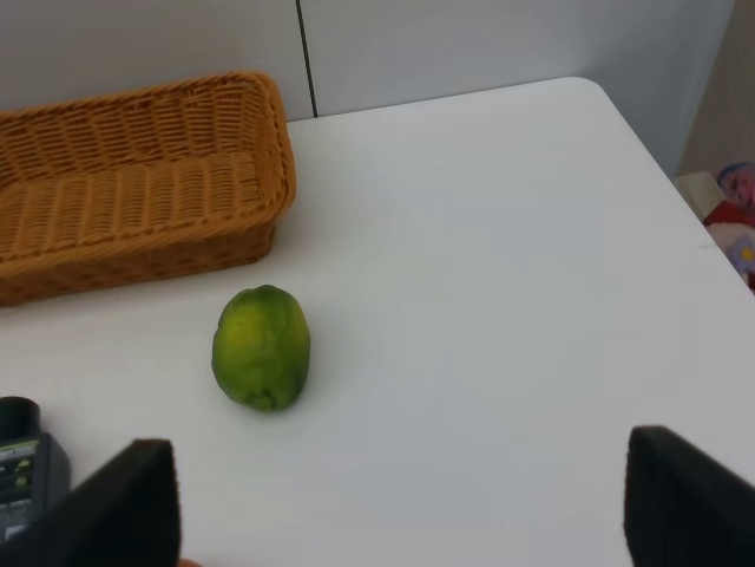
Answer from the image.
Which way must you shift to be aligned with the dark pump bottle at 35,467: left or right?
To line up with the dark pump bottle at 35,467, the gripper must shift left.
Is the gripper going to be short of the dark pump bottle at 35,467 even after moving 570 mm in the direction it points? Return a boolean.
False
